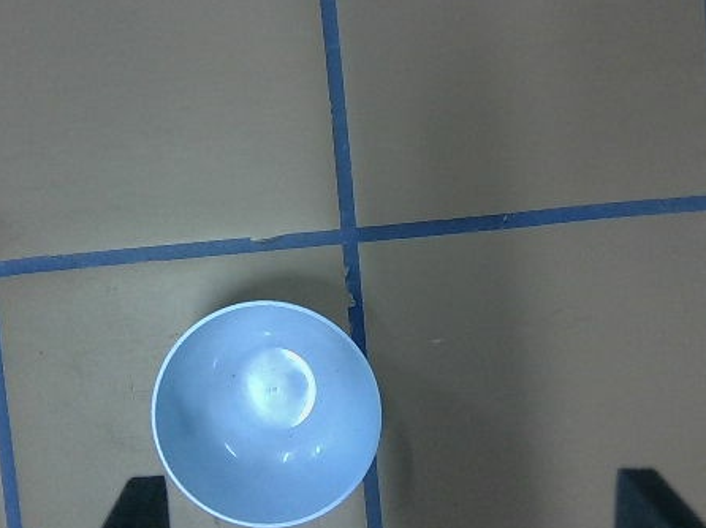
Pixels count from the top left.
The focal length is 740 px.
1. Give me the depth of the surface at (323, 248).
48.0 centimeters or so.
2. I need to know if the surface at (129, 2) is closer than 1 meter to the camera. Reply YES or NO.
YES
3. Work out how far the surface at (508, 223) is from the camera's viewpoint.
Close to 47.6 centimeters.
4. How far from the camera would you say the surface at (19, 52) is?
45.4 centimeters, roughly.
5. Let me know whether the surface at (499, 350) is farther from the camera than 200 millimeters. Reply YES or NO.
YES
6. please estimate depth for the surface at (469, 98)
Close to 46.1 centimeters.
